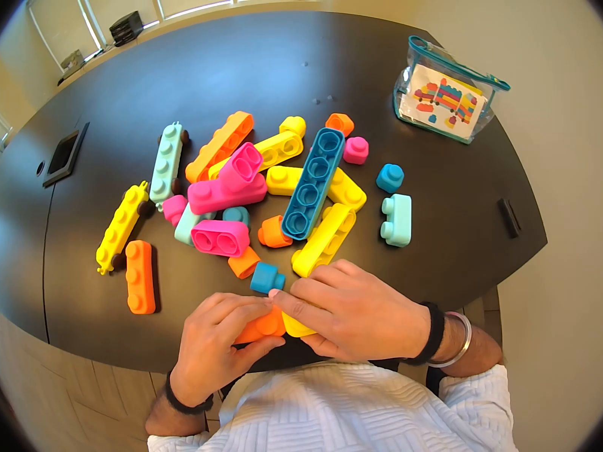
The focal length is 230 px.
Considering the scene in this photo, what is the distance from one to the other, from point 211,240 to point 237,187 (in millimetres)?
87

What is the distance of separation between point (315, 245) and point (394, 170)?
0.675 feet

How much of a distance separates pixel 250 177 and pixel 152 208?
0.772ft

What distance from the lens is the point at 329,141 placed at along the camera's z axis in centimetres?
37.3

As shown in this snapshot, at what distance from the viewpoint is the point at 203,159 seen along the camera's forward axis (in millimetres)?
387

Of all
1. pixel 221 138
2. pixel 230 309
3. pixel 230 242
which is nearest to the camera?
pixel 230 309

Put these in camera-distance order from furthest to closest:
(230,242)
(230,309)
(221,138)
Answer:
(221,138) > (230,242) > (230,309)

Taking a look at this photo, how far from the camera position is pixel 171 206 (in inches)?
14.11

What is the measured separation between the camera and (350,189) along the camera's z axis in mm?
383

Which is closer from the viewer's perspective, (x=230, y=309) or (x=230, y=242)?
(x=230, y=309)

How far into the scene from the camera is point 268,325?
10.12 inches

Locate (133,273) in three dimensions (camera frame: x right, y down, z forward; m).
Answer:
(-0.293, 0.084, 0.321)

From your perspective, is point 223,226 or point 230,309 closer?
point 230,309

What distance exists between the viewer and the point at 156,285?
36.1 centimetres

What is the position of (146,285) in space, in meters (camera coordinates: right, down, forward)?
(-0.272, 0.107, 0.333)

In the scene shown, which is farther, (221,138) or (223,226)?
(221,138)

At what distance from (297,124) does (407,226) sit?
0.275 meters

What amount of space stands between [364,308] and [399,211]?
23.0 cm

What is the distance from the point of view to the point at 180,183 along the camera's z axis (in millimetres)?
406

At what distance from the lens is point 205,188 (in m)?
0.334

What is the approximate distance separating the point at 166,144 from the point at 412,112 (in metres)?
0.553

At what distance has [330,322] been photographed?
197 millimetres

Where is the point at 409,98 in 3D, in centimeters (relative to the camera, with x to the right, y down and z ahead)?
(25.4, -30.0, 44.4)
